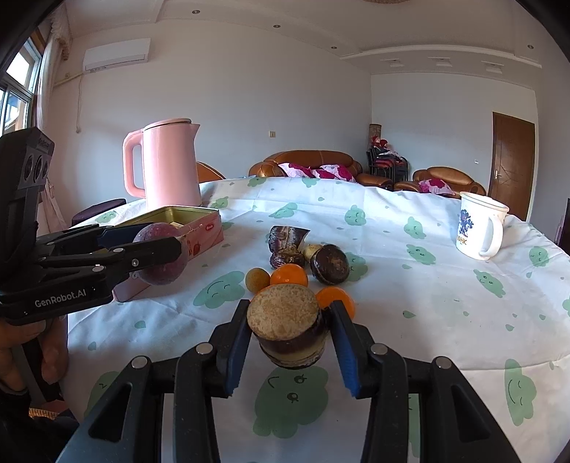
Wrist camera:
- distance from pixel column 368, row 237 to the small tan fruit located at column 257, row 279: 0.2 meters
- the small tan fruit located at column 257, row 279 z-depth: 0.2 meters
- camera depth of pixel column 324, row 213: 0.5 meters
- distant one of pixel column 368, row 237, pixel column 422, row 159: pixel column 422, row 159
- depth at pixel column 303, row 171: 2.7 meters
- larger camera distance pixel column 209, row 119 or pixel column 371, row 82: pixel column 371, row 82
